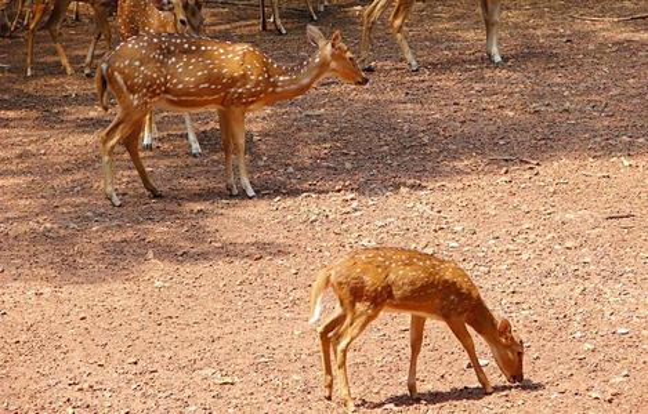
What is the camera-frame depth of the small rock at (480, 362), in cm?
1438.3
